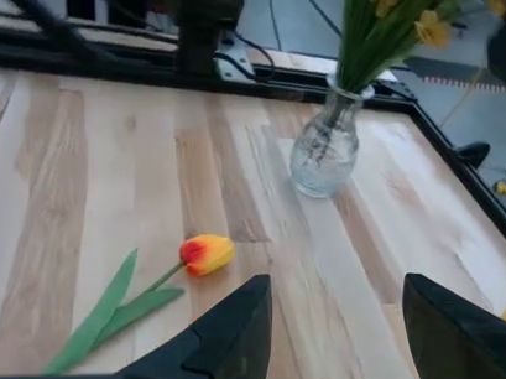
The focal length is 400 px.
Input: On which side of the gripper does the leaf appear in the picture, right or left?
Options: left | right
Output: left
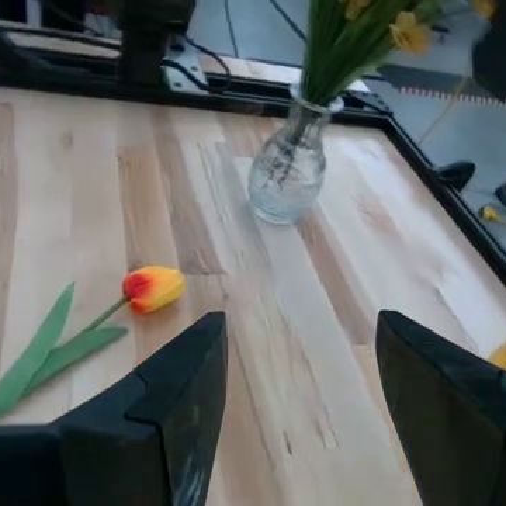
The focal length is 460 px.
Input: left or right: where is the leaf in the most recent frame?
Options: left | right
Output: left
